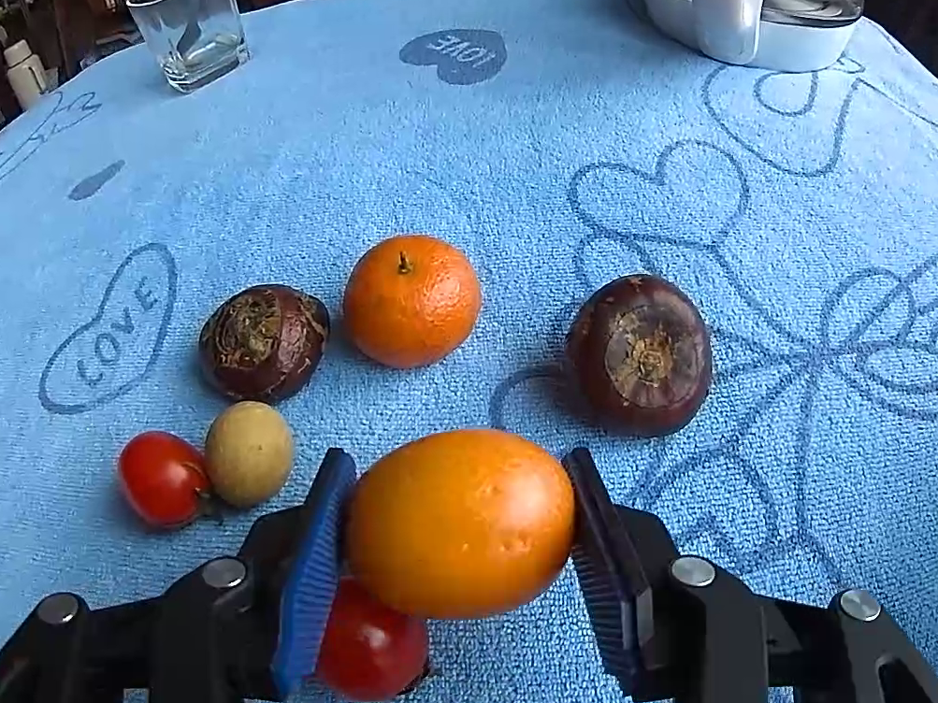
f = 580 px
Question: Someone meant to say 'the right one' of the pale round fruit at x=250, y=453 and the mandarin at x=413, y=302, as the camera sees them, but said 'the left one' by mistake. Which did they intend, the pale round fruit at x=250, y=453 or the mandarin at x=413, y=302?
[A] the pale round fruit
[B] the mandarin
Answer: B

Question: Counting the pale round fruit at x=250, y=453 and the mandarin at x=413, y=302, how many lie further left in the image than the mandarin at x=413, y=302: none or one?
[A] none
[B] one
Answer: B

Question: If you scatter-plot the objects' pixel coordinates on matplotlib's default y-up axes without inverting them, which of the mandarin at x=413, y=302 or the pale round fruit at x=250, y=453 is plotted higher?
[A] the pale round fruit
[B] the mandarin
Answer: A

